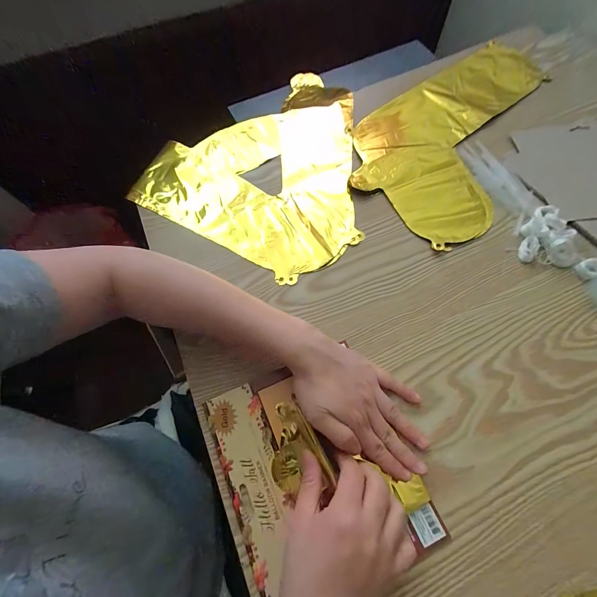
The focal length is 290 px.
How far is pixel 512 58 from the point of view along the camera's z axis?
0.517m

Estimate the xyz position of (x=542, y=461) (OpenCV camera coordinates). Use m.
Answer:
(0.228, 0.152, 0.271)

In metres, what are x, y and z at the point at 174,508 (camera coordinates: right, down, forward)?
(-0.135, 0.229, 0.315)

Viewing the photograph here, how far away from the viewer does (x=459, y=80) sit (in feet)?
1.588

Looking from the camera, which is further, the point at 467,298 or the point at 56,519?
the point at 467,298

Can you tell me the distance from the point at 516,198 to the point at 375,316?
26.7cm

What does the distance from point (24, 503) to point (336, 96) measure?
24.59 inches

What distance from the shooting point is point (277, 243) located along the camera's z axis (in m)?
0.380

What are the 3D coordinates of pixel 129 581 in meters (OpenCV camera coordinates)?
(-0.136, 0.228, 0.233)

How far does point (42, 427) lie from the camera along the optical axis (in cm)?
23.1

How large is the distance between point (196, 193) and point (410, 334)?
346 mm

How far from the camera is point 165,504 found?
0.306m

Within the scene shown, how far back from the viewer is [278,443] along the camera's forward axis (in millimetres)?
280

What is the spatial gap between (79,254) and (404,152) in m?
0.438

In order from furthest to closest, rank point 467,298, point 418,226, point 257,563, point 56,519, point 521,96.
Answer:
point 521,96
point 418,226
point 467,298
point 257,563
point 56,519

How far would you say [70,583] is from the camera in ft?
0.627

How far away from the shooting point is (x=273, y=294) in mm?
348

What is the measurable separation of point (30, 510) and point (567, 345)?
0.488 m

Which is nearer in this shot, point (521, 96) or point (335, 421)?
point (335, 421)

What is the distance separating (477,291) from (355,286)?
0.472ft

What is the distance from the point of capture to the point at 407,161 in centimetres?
42.8

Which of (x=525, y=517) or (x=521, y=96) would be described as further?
(x=521, y=96)

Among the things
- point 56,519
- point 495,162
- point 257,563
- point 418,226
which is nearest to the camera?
point 56,519
